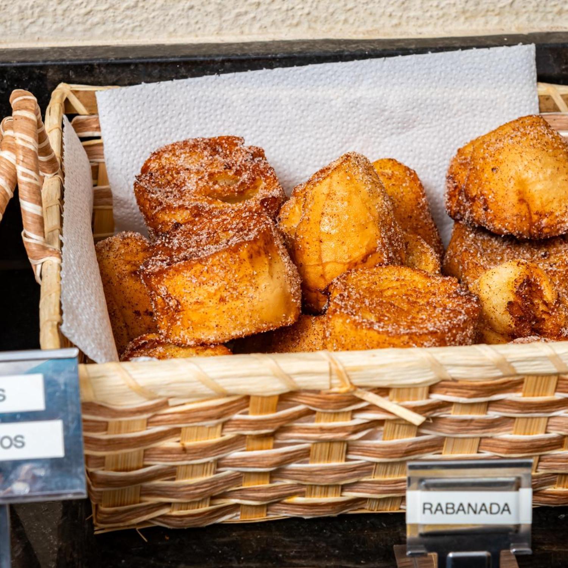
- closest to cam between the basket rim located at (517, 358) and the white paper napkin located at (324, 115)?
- The basket rim
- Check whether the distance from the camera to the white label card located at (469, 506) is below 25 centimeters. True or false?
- False
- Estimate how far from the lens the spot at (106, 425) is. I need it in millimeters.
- 527 millimeters
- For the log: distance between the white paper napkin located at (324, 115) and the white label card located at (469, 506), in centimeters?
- 32.3 centimeters
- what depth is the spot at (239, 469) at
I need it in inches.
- 21.8 inches
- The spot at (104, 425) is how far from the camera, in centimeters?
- 52.6 centimeters
